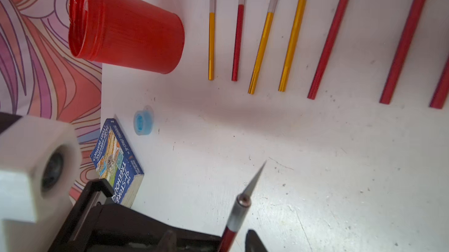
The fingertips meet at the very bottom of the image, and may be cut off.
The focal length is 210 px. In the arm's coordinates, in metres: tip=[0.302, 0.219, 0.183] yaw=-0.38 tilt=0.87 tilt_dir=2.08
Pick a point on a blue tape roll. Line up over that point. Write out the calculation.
Blue tape roll: pixel (143, 121)
Spot straight below the gripper: (241, 226)
Error right in the picture ≈ -0.338 m
Error up in the picture ≈ 0.070 m
Picture right, in the arm's axes = (cos(yaw), sin(yaw)) = (cos(-0.38), sin(-0.38)) = (0.929, -0.371)
Picture up, in the arm's axes = (-sin(yaw), cos(yaw)) = (0.371, 0.929)
Move = error right · picture right + error up · picture up = -0.338 · (0.929, -0.371) + 0.070 · (0.371, 0.929) = (-0.288, 0.190) m
Goal = tip + move = (0.302, 0.219) + (-0.288, 0.190) = (0.014, 0.409) m
Distance to move = √((-0.288)² + 0.190²) = 0.345 m
Already lined up (within 0.02 m)? 0.345 ≥ 0.02, so no
